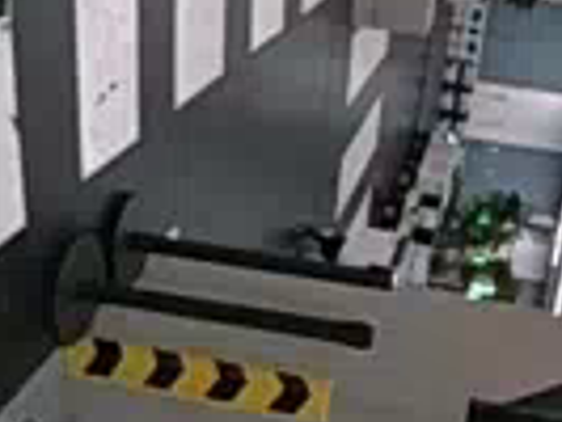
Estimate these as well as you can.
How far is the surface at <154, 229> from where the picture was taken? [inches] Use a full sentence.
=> The estimated depth of the surface at <154, 229> from the camera is 131.7 inches.
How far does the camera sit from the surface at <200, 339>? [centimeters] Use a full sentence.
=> The estimated depth of the surface at <200, 339> from the camera is 280.8 centimeters.
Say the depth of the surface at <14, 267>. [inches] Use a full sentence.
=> From the lens, the surface at <14, 267> is about 93.5 inches away.
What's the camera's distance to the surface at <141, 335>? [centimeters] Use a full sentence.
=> In camera coordinates, the surface at <141, 335> has a depth of 281.7 centimeters.
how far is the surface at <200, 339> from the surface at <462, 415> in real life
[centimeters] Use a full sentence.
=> The distance of the surface at <462, 415> from the surface at <200, 339> is about 82.7 centimeters.
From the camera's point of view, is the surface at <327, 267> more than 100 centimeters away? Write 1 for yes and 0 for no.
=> 1
